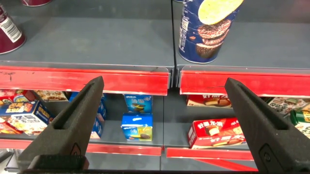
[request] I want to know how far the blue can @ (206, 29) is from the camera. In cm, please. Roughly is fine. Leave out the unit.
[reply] 22
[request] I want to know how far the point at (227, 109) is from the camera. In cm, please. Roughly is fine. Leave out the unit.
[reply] 77
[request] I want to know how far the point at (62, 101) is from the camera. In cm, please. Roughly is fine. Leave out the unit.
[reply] 81
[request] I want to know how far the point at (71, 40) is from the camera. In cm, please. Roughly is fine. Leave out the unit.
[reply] 31
